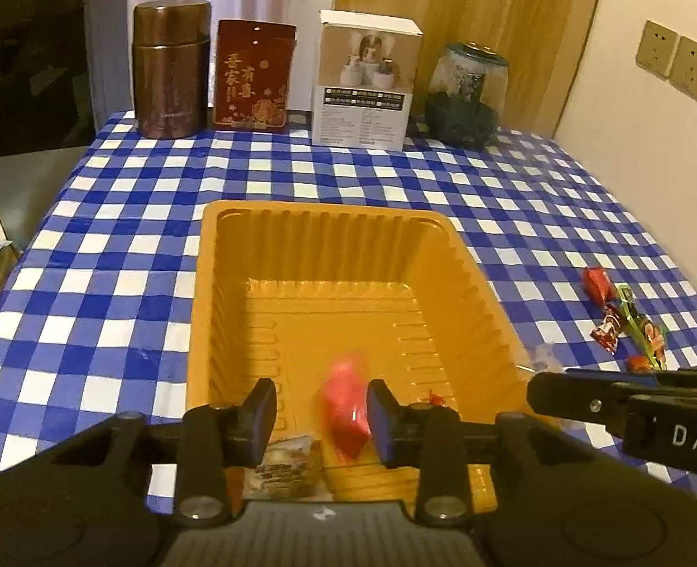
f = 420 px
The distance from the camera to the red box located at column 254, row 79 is 0.510 m.
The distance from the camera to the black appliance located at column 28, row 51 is 0.487 m.
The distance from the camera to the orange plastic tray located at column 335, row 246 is 0.354 m.
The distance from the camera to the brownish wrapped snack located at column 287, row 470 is 0.199 m.
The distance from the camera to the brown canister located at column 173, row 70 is 0.463 m.
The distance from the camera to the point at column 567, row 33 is 0.612 m.
